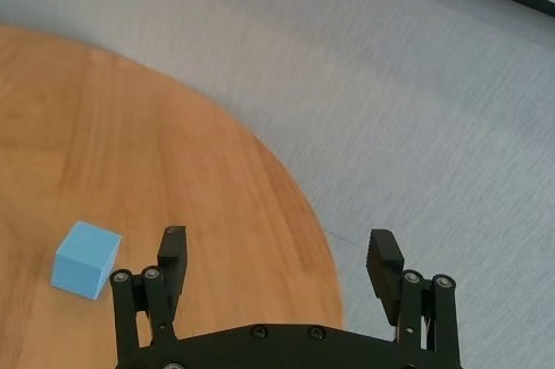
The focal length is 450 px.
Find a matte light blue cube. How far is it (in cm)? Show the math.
Pixel: (89, 249)
Edge pixels: (72, 292), (96, 226)
Size in pixels = sqrt((96 - 72)**2 + (292 - 226)**2) = 70 px
True size ~ 4.2 cm
Distance from the camera = focal length * true size / size in pixels = 450 * 4.2 / 70 = 27.0 cm
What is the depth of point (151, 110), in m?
0.50
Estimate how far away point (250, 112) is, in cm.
57.5
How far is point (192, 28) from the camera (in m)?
0.55
